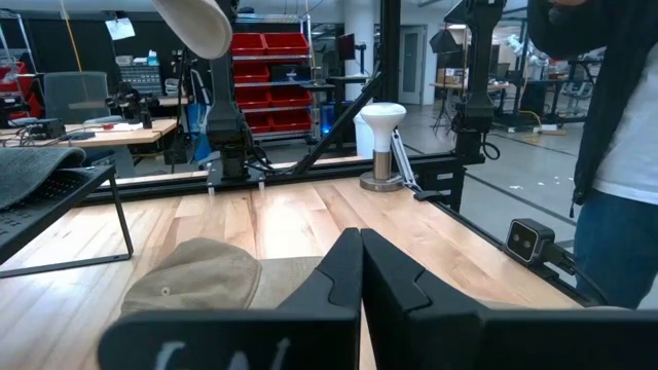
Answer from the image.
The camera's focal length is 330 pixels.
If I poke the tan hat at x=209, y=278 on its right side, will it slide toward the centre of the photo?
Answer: No.
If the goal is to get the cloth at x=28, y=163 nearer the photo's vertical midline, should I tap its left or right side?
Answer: Left.
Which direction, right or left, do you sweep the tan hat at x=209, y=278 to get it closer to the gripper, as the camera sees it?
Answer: Right.
